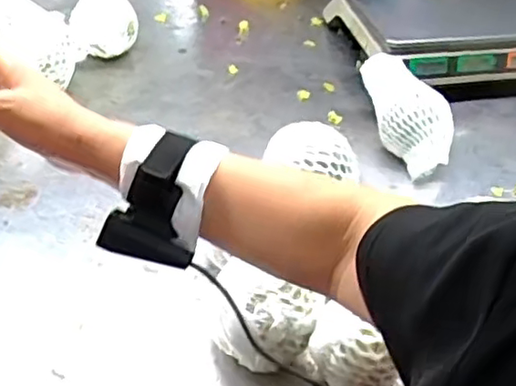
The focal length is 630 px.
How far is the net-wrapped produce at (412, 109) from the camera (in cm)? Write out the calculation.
Edge pixels: (381, 52), (419, 179)
Real span ≈ 19.1 cm
Apparent span = √((419 − 381)² + (179 − 52)²) = 133 px
Distance from the camera = focal length × real span / apparent span = 630 × 19.1 / 133 = 90.5 cm
